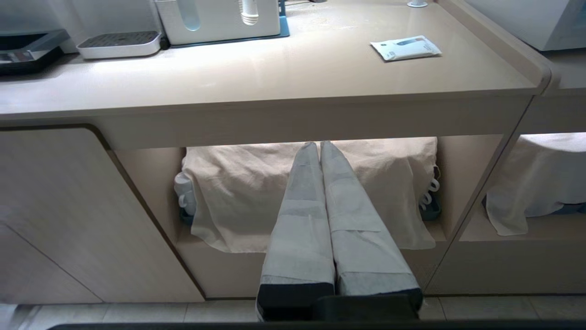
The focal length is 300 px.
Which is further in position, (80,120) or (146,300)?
(146,300)

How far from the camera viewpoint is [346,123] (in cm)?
56.3

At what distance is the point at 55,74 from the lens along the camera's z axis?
0.682 m

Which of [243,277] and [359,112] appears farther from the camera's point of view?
[243,277]

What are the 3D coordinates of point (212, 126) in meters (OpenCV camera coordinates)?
(-0.151, -0.083, 0.577)

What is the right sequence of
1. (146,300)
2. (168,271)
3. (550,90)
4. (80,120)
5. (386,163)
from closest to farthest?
(550,90), (80,120), (386,163), (168,271), (146,300)

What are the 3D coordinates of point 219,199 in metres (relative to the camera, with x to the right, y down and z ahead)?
(-0.214, 0.089, 0.890)

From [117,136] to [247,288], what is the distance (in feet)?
2.401

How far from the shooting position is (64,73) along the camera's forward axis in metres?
0.683

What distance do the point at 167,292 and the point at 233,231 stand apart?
43.0 centimetres

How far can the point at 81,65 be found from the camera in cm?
70.9

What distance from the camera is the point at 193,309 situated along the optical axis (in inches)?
45.94

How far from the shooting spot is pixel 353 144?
2.865 ft

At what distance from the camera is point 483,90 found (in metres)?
0.511

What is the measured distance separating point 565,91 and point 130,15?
941mm

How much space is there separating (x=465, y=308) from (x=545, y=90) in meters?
0.901

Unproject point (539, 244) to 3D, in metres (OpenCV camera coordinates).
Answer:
(0.736, 0.218, 0.867)

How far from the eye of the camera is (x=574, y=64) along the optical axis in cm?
55.6

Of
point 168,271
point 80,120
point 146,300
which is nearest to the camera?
point 80,120

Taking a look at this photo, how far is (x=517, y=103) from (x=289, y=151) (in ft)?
1.796

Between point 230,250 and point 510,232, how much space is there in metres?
0.838

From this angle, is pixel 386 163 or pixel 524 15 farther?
pixel 386 163

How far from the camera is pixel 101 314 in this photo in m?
1.176
